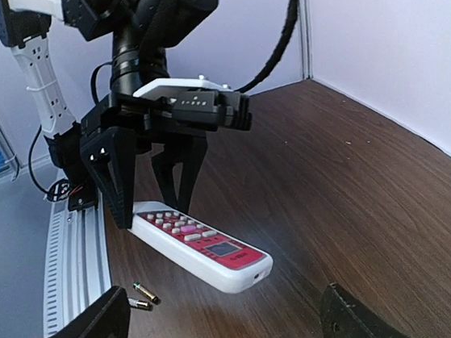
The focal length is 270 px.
Input: Is the fingertip distance to the small white remote control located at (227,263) shorter than 7 inches?
Output: yep
